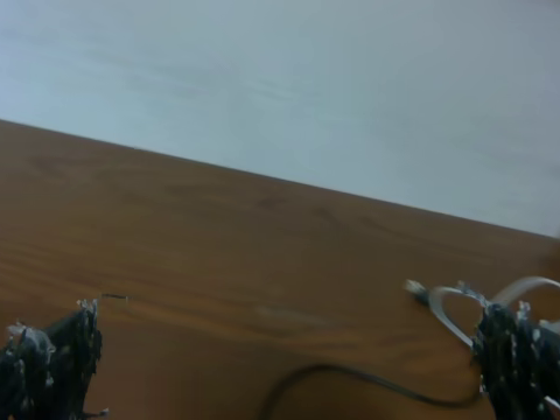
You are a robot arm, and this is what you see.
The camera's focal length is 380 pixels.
- Pick the farther one: point (60, 190) or point (459, 160). Tell me briefly.
- Point (459, 160) lies farther out.
- i need the depth for point (341, 309)
Tell me briefly.
- Around 42.9 cm.
- What distance separates point (341, 309) from point (154, 319)? Tell me briefly.
- The distance is about 20.1 cm.
- How far does the camera sit from point (405, 222)? Tell me briefly.
- Point (405, 222) sits about 63.1 cm away.
- So how far away from us is point (74, 380) in this picture? Tell me briefly.
- Around 8.5 cm.
- What is the distance between point (459, 160) and point (60, 190), measured point to point? Tell me briefly.
- I'd say 60.8 cm.
- How far is point (154, 319) from me, looking through this camera? Tell me briefly.
- 36.4 cm or so.
- Say whether point (397, 244) is located less than 110 cm from the camera that shot this. Answer yes or no.
- Yes
